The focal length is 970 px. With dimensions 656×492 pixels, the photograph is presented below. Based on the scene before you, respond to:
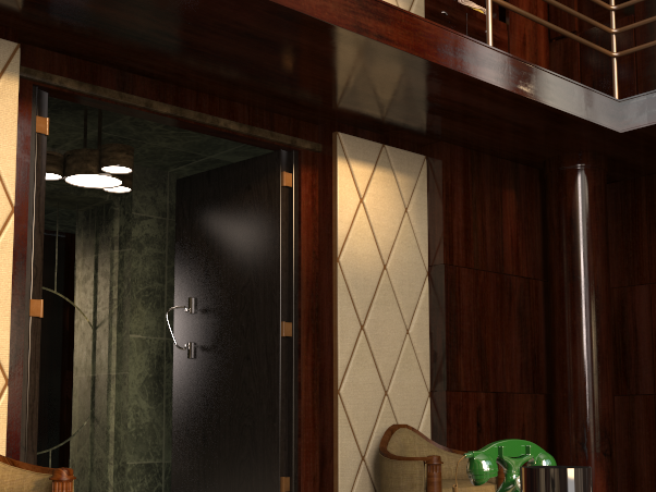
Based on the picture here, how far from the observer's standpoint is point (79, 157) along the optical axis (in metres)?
4.42

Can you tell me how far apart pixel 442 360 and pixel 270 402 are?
88 cm

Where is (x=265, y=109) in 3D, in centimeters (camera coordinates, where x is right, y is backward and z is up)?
(-27, -430, 60)

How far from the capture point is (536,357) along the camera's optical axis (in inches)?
199

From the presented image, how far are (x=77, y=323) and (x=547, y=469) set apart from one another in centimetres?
460

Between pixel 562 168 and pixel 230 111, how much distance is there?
71.4 inches

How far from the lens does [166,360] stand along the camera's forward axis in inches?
216

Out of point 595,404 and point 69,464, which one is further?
point 69,464

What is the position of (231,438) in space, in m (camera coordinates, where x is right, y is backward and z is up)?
(-0.44, -4.38, -0.88)

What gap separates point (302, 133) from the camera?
4446mm

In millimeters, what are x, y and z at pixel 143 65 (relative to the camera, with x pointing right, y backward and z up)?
(-712, -3796, 692)

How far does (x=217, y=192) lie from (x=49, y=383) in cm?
158

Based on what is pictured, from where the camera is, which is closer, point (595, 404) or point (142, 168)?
point (595, 404)

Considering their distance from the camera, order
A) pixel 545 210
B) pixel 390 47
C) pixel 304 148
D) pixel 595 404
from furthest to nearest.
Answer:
pixel 545 210
pixel 595 404
pixel 304 148
pixel 390 47

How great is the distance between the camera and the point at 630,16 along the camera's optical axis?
17.7 feet

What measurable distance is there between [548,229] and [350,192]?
1224mm

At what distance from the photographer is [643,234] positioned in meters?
5.37

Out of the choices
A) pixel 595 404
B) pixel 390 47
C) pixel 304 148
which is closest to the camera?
pixel 390 47

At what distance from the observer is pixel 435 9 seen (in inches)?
201

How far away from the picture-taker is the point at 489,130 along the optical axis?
4.59m

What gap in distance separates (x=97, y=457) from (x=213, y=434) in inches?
48.3

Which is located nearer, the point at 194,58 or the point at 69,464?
the point at 194,58

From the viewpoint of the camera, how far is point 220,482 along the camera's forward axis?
14.4 feet
